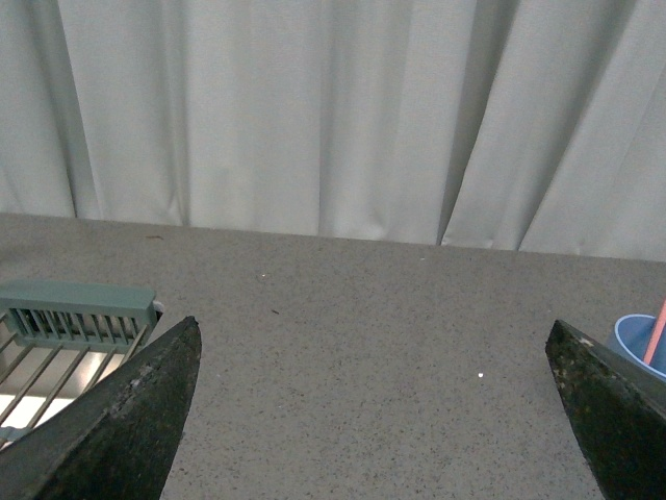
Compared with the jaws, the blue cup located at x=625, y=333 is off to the right.
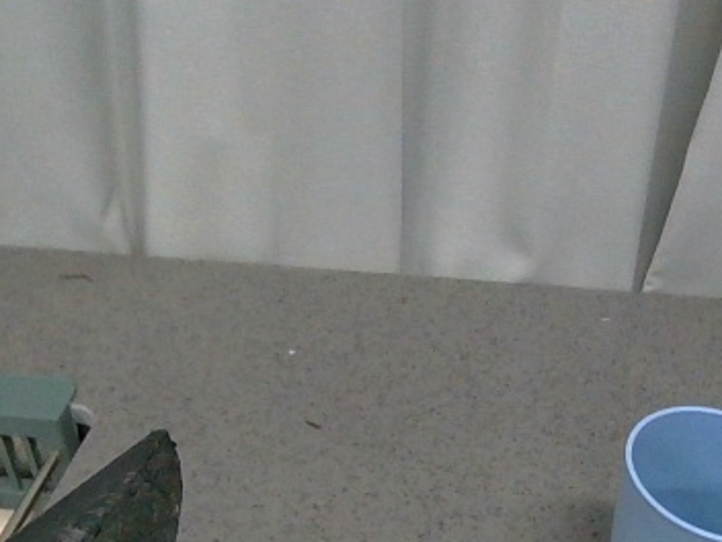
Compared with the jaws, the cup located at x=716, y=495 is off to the right.
